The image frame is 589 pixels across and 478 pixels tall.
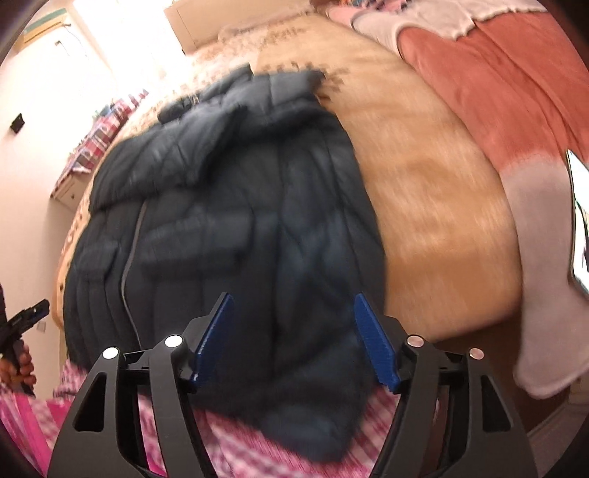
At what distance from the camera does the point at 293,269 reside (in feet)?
0.580

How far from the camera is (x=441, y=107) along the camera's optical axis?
24.2 cm

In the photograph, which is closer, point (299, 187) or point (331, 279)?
point (331, 279)

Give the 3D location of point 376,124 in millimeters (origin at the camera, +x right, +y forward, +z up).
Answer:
(109, 255, 153)

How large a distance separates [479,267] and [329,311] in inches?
5.81

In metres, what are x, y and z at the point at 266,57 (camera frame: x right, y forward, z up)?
(-0.079, 0.505, 0.539)

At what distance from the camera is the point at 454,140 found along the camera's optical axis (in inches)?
8.38

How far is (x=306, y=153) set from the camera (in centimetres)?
23.7

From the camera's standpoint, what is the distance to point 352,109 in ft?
0.920

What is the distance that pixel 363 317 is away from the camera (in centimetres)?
10.0

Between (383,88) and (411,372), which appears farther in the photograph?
(383,88)

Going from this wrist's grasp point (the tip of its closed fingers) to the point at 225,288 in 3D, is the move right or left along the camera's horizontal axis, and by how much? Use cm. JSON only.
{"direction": "left", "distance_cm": 6.0}

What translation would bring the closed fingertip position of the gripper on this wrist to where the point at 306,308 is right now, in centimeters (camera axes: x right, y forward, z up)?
(0.9, 3.4, -1.3)

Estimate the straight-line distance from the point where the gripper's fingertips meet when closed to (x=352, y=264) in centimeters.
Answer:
5.8

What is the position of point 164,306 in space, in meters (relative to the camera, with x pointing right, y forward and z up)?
(-0.132, 0.201, -0.067)

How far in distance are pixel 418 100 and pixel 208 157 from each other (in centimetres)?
31.4

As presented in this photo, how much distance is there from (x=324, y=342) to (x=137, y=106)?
2.317 m

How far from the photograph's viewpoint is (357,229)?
0.179 metres

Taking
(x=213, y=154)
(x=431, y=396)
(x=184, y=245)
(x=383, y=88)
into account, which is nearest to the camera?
(x=431, y=396)

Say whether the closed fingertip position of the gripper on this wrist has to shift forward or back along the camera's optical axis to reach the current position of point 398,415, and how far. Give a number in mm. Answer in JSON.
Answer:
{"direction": "back", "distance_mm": 85}

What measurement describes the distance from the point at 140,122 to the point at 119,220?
60.1 centimetres

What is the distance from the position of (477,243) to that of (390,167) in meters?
0.121

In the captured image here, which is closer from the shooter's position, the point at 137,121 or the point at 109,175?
the point at 109,175

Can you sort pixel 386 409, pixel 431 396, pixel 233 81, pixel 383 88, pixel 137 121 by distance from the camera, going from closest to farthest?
1. pixel 431 396
2. pixel 386 409
3. pixel 383 88
4. pixel 233 81
5. pixel 137 121

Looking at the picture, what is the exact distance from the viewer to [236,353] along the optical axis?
0.585 feet

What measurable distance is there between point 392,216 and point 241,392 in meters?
0.217

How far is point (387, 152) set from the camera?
23.1cm
